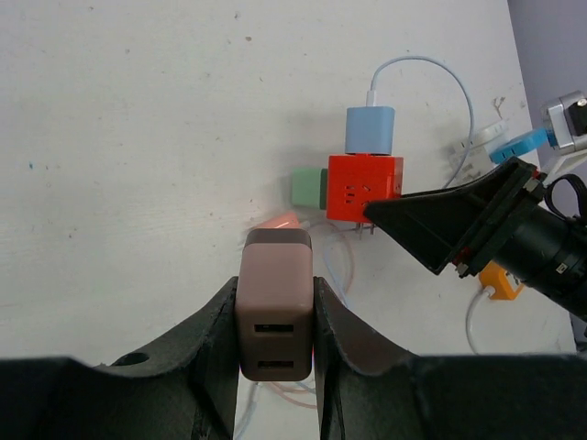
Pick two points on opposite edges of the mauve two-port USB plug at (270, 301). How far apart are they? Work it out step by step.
Real size ≈ 2.5 cm
Edge pixels: (236, 301), (313, 301)
Apparent size = 313 − 236 = 77 px
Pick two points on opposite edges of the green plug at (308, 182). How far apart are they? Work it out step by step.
Real size ≈ 4.0 cm
Edge pixels: (307, 207), (309, 168)
Apparent size = √((309 − 307)² + (207 − 168)²) = 39 px
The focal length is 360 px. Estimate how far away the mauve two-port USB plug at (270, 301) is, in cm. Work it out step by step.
Distance from the camera = focal length × real size / apparent size = 360 × 2.5 / 77 = 11.7 cm
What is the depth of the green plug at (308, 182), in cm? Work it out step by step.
Distance from the camera = focal length × real size / apparent size = 360 × 4.0 / 39 = 36.9 cm
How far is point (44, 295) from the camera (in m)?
0.28
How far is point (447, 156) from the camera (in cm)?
52.0
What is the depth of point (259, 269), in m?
0.12
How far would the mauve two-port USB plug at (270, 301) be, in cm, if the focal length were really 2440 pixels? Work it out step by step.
Distance from the camera = focal length × real size / apparent size = 2440 × 2.5 / 77 = 79.2 cm
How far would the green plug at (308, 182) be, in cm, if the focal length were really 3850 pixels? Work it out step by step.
Distance from the camera = focal length × real size / apparent size = 3850 × 4.0 / 39 = 394.9 cm
